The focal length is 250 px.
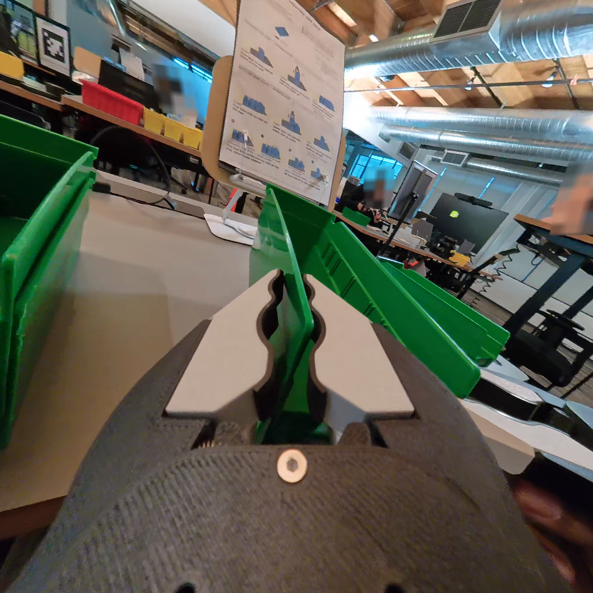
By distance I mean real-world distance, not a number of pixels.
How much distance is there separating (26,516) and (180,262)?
33.1cm

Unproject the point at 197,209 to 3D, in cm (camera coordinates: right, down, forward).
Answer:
(-27.7, -24.4, 69.5)

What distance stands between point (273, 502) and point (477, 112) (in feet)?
21.33

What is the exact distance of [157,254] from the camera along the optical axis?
0.40 m

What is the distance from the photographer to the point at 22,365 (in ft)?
0.46

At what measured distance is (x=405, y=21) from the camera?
388.2cm

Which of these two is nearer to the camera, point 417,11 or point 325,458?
point 325,458

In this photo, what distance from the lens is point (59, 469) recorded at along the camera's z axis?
0.15m

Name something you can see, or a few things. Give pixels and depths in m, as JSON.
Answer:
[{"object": "grey counter", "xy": [134, 282], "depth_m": 0.319}, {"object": "long green plastic bin", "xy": [369, 304], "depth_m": 0.218}]

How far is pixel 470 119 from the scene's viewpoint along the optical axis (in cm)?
465.3

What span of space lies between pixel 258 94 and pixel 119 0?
739.8 centimetres

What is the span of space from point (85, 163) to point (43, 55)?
279.8cm

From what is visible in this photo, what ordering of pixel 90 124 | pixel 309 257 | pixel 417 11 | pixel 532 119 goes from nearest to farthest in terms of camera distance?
1. pixel 309 257
2. pixel 90 124
3. pixel 417 11
4. pixel 532 119

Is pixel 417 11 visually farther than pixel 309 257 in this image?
Yes

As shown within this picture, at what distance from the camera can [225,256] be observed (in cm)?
50.2

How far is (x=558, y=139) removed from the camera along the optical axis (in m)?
3.83

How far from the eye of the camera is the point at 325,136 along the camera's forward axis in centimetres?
60.6

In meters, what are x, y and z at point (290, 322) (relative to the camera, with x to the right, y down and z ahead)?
(-0.003, 0.013, 0.123)
